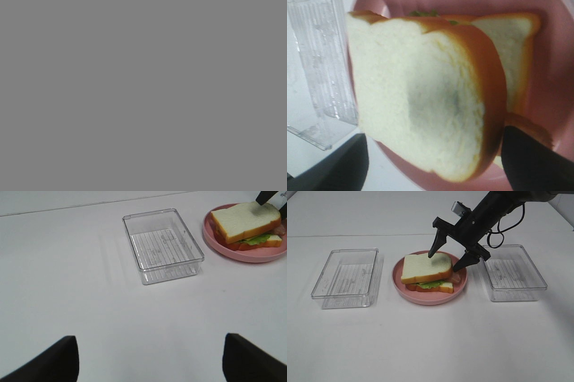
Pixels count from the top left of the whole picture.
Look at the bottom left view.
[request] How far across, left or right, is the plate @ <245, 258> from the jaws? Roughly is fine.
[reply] Right: 21 centimeters.
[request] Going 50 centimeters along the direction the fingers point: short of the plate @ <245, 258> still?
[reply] No.
